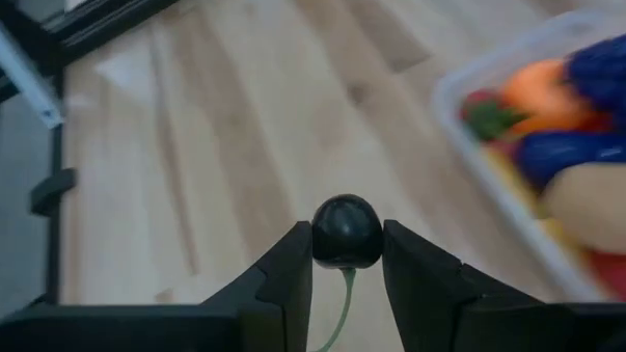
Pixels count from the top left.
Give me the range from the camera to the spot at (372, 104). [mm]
297
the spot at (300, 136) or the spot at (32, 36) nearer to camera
spot at (300, 136)
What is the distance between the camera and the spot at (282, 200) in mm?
284
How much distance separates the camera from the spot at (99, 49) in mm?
472
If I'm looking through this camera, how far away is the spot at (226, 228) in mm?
289
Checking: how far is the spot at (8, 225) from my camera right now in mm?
374
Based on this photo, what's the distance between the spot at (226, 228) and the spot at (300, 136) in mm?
103
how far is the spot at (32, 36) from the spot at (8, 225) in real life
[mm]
246
